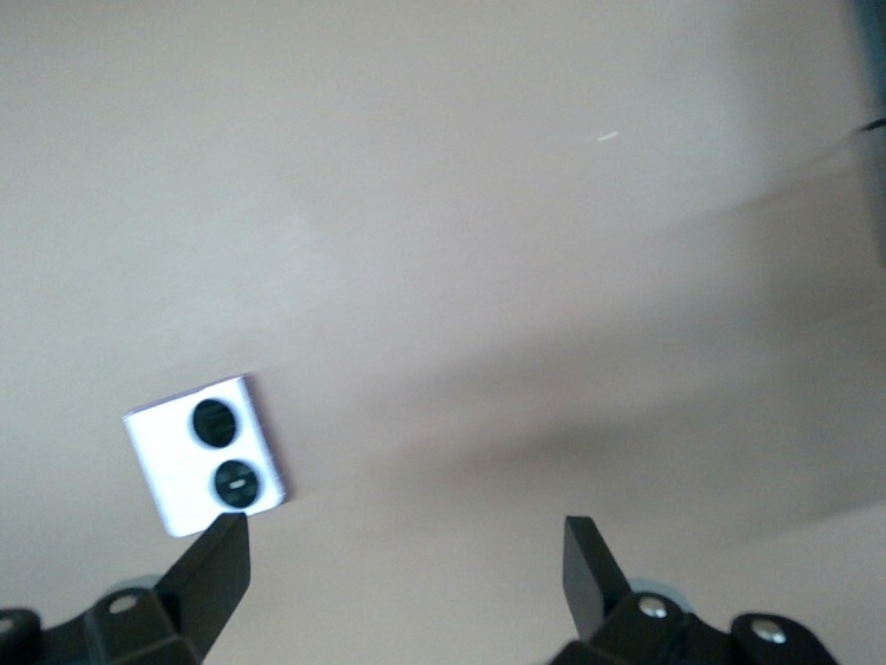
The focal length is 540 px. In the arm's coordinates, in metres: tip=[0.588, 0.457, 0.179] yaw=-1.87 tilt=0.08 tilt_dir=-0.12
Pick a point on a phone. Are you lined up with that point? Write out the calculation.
Phone: pixel (205, 450)
Spot straight below the gripper: (431, 418)
Error right in the image ~ -0.145 m
Error up in the image ~ -0.019 m
Image right, in the arm's axes = (cos(yaw), sin(yaw)) = (cos(-1.87), sin(-1.87)) = (-0.295, -0.956)
Image up, in the arm's axes = (-sin(yaw), cos(yaw)) = (0.956, -0.295)
Move = error right * image right + error up * image up = -0.145 * (-0.295, -0.956) + (-0.019) * (0.956, -0.295) = (0.025, 0.144) m
Target = tip + move = (0.588, 0.457) + (0.025, 0.144) = (0.613, 0.601) m
Length of the move = sqrt(0.025**2 + 0.144**2) = 0.146 m
Lined up (within 0.02 m)? 0.146 >= 0.02, so no
